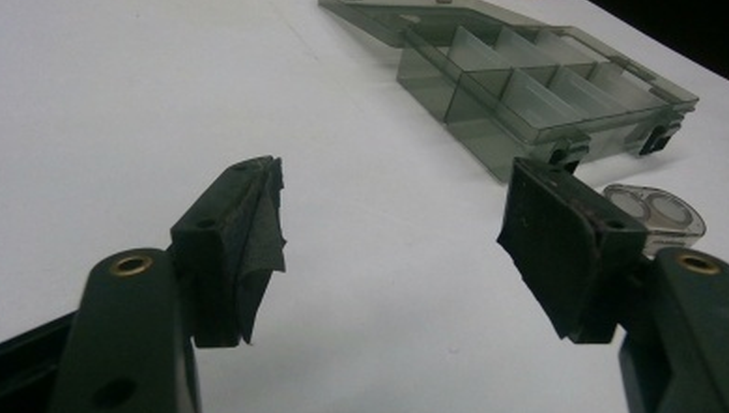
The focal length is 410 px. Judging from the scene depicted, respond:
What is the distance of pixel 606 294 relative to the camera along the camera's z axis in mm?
78

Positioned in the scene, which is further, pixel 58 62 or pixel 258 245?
pixel 58 62

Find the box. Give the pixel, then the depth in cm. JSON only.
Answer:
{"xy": [537, 92], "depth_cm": 25.9}

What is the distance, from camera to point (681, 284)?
0.213 feet

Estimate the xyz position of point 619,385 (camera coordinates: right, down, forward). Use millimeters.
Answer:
(106, 75, 164)

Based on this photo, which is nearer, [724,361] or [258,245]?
[724,361]

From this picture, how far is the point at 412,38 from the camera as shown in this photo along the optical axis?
0.282m

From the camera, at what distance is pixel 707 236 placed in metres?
0.255

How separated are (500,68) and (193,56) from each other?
8.22 inches

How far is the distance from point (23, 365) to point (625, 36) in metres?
0.685

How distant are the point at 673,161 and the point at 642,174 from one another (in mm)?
52

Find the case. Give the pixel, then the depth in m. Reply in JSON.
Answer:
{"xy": [657, 213], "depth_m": 0.229}

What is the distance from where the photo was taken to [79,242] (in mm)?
160

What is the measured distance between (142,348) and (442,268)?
150 millimetres

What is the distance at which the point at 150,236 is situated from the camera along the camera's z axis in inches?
6.64

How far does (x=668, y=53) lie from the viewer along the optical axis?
1.752 ft

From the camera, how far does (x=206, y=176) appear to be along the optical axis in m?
0.200

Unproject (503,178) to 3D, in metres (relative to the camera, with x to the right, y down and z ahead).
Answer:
(0.084, -0.017, 0.242)

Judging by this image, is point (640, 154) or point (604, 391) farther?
point (640, 154)
